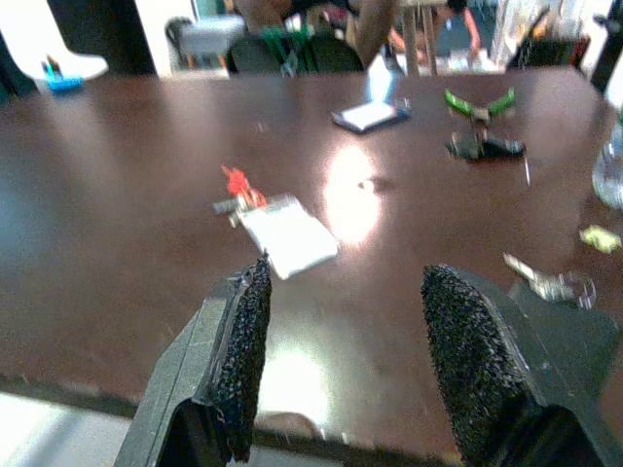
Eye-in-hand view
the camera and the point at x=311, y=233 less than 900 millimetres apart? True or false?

true

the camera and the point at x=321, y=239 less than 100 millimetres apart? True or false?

false

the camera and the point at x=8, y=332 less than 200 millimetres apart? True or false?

false

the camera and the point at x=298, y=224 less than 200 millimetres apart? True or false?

false

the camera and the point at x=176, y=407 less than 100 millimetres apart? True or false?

true

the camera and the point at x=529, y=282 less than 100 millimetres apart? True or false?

false

